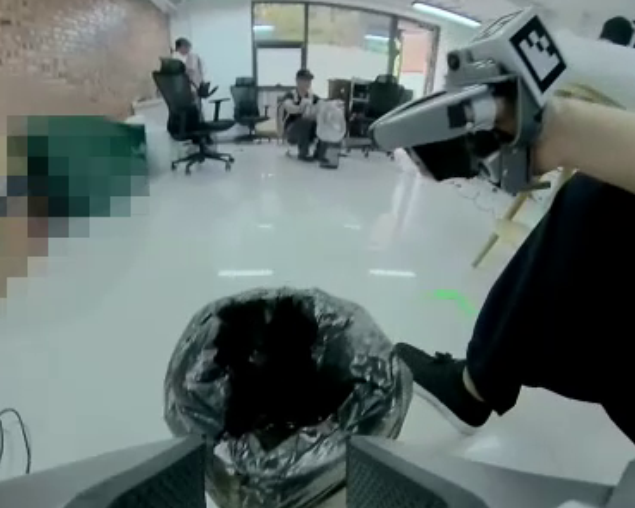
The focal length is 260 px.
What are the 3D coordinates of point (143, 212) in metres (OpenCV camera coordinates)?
(-1.108, -0.317, 1.487)

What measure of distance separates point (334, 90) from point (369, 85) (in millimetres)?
541

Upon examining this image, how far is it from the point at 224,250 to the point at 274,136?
4.119 metres

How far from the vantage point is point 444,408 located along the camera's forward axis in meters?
0.511

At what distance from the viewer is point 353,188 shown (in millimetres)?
2157

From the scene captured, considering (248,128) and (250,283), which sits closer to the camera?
(250,283)

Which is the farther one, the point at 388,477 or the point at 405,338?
the point at 405,338

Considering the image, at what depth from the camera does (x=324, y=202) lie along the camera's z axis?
5.820ft

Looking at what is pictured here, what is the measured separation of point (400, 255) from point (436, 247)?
289mm

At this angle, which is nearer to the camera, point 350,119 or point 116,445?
point 116,445

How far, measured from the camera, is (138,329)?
63.6 cm

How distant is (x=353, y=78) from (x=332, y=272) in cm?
423.9

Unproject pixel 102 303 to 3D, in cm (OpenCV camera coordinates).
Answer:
(-75.4, 14.4, 71.5)

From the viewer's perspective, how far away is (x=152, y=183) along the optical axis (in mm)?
2158

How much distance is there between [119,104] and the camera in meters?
2.474

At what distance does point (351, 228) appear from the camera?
142.5 cm

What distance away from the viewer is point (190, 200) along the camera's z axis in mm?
1685
